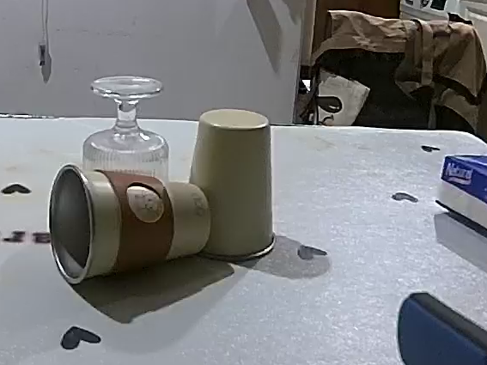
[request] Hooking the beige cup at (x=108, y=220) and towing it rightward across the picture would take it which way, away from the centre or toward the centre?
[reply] toward the centre
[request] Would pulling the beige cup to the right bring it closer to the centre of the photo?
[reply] yes
